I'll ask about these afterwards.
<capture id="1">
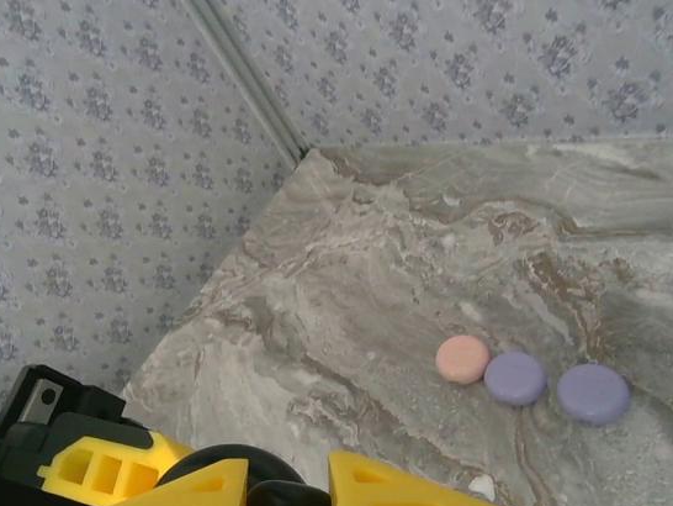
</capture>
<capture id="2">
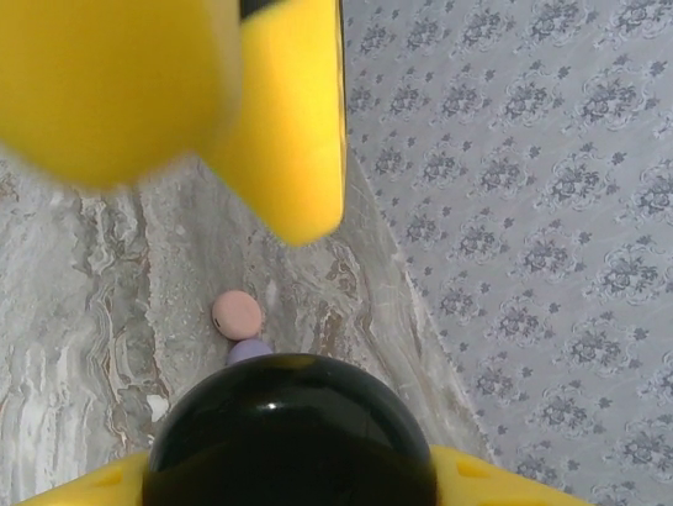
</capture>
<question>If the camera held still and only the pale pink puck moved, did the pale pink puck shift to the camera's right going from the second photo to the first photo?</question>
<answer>yes</answer>
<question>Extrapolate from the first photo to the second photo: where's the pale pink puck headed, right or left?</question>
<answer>left</answer>
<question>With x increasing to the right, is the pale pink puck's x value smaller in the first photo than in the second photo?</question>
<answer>no</answer>
